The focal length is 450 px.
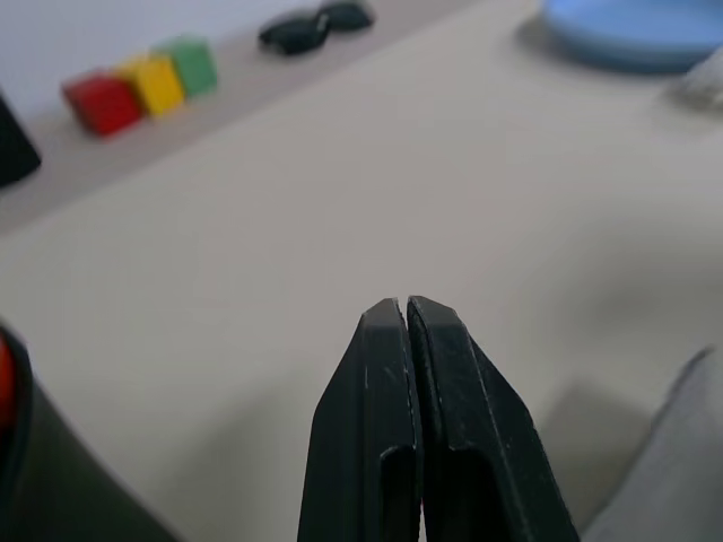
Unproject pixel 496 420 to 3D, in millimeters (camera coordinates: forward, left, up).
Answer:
(62, -19, -21)

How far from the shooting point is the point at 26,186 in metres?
0.341

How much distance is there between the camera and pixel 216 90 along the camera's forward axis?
16.87 inches

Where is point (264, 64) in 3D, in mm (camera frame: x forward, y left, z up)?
(462, 101, 217)

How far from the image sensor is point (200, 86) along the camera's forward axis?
42.5 cm

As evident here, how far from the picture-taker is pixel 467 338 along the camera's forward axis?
75 mm

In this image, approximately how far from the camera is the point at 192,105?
40.9 cm

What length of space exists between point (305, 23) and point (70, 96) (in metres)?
0.240

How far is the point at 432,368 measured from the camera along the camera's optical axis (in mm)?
68

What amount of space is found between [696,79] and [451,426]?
36.7 centimetres

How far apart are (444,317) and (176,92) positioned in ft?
1.366

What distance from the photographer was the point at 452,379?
66 millimetres

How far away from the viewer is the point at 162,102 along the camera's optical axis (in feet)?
1.317

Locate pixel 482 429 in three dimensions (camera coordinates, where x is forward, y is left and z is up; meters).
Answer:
(0.060, -0.016, -0.021)

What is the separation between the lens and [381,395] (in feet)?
0.209
